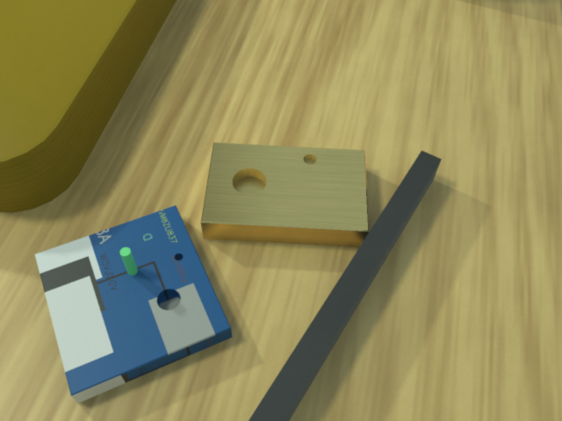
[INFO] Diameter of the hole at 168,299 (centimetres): 1
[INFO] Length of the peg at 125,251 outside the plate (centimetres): 2
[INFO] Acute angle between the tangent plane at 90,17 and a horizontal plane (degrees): 0
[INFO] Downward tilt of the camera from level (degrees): 55
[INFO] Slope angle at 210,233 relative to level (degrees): 90
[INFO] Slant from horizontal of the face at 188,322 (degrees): 0
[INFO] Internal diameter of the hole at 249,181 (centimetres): 2
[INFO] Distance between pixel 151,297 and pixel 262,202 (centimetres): 7
